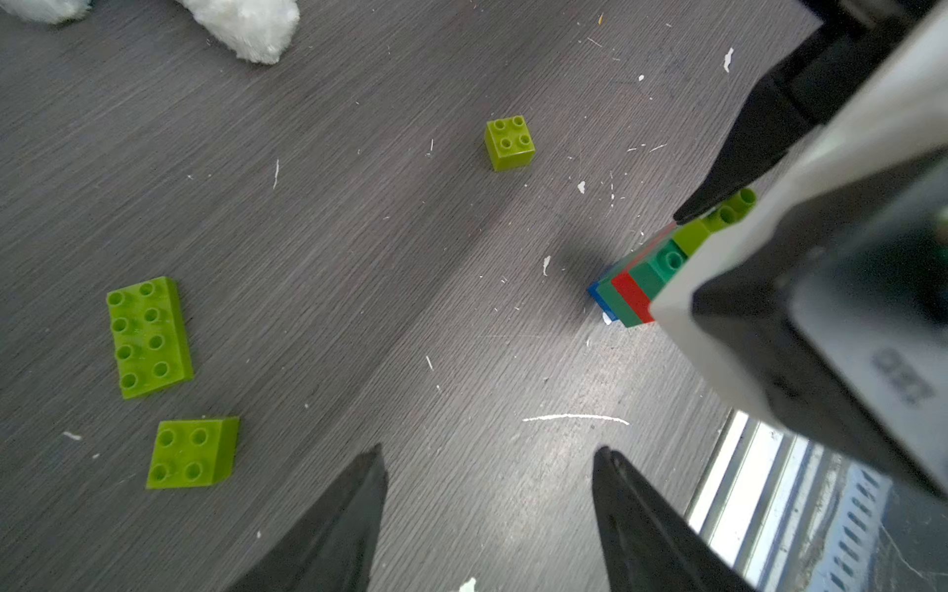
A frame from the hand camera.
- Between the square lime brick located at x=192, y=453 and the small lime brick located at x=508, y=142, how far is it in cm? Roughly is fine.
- Around 27 centimetres.
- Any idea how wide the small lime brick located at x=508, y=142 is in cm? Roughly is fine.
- Around 4 centimetres.
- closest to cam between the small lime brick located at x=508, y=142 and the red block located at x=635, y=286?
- The red block.
